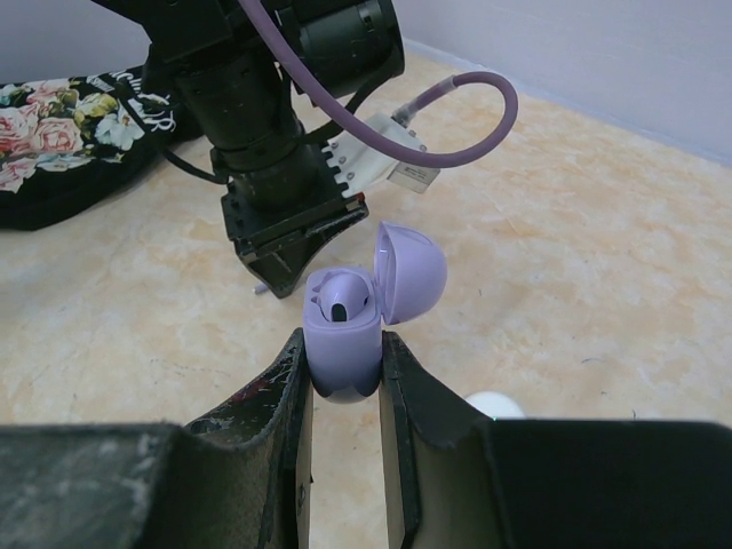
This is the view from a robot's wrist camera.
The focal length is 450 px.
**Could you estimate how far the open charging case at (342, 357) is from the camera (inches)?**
4.3

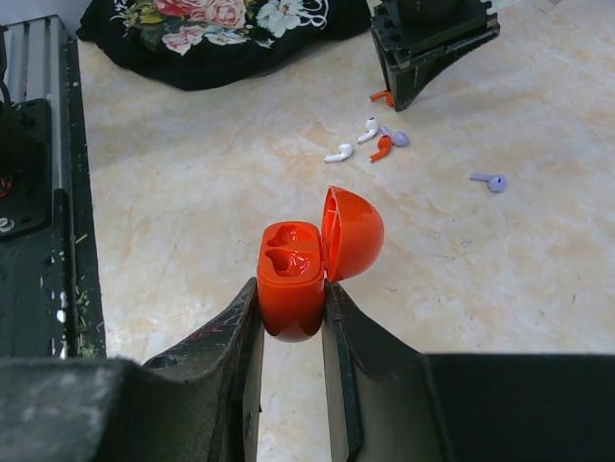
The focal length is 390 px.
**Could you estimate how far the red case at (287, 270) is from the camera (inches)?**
4.9

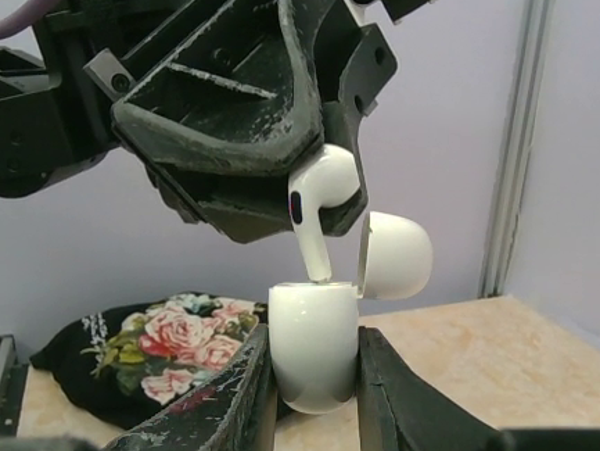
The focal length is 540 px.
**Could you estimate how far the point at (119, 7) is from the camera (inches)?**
9.8

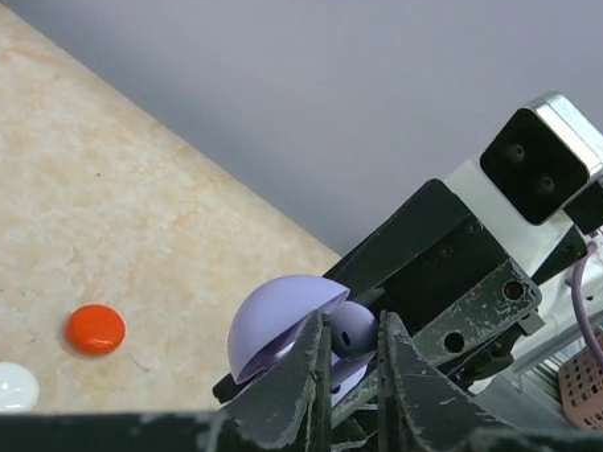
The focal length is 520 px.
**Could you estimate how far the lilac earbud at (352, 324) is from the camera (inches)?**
5.4

